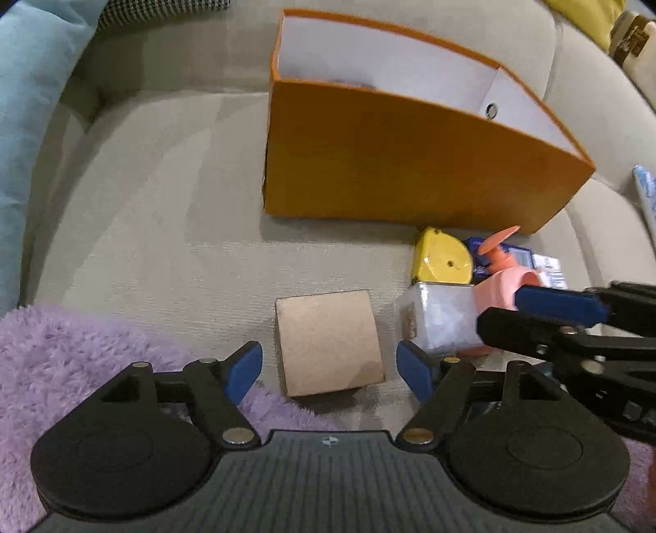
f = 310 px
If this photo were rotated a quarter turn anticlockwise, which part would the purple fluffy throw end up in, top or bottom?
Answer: bottom
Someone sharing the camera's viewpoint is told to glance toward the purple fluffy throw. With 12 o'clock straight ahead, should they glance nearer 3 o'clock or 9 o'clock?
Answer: 9 o'clock
